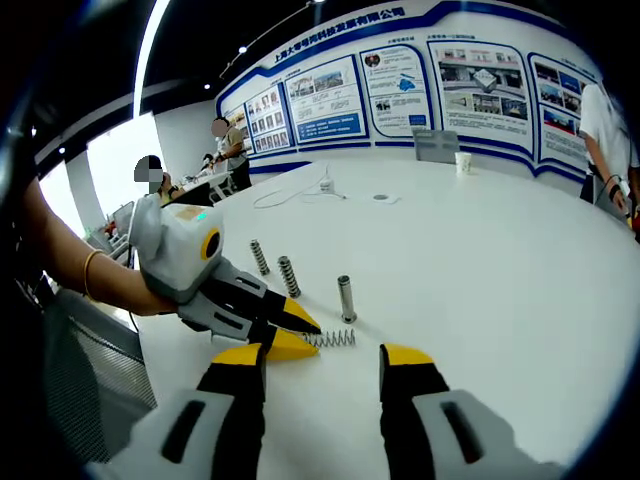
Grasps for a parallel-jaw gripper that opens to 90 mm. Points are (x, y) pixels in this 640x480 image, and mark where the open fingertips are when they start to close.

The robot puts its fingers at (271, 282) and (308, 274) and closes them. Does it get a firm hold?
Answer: Yes

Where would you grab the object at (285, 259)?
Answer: [[275, 283], [303, 274]]

